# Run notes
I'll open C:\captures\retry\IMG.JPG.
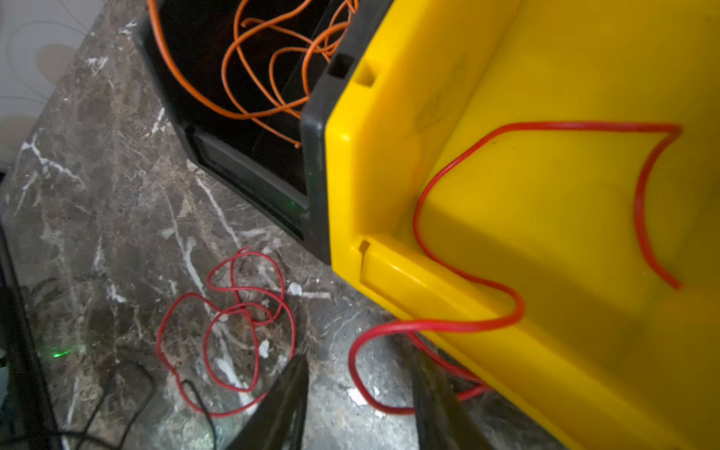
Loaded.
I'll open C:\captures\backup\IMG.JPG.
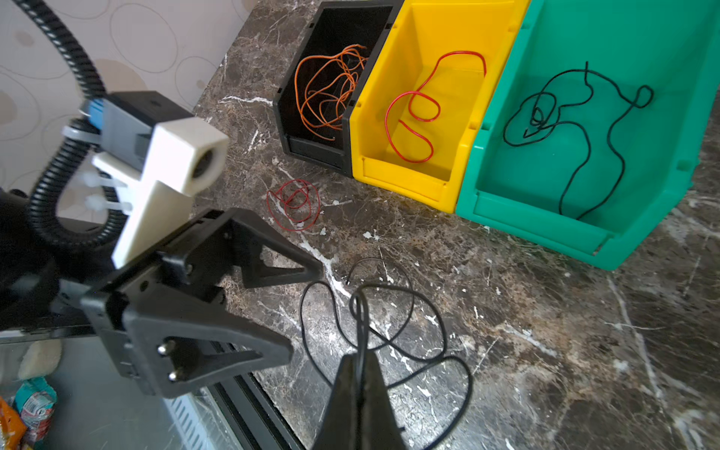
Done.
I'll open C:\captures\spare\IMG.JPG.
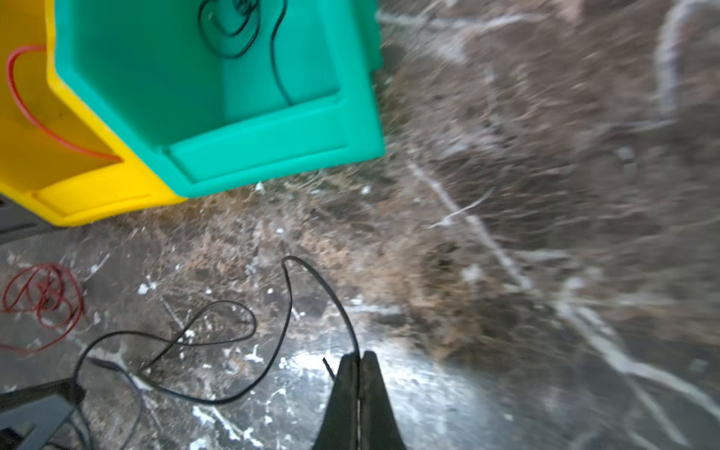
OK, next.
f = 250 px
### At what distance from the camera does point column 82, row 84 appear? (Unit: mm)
102 mm

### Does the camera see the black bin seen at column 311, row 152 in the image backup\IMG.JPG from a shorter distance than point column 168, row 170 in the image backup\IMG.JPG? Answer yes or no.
No

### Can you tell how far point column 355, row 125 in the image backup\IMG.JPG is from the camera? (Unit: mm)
255 mm

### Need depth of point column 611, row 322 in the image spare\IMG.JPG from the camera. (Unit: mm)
107 mm

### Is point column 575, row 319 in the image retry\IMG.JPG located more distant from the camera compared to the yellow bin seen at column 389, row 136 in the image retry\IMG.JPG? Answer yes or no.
Yes

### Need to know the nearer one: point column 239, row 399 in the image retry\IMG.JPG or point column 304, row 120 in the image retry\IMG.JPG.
Point column 304, row 120 in the image retry\IMG.JPG

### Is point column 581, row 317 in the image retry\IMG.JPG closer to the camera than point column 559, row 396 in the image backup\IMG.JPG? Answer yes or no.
Yes

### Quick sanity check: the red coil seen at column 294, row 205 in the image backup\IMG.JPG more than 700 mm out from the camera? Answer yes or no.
No

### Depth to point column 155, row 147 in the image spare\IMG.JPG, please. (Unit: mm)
123 mm

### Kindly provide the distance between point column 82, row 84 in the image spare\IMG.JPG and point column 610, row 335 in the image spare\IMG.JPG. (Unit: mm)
240 mm

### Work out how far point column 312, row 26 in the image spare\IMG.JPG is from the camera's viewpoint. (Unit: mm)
153 mm

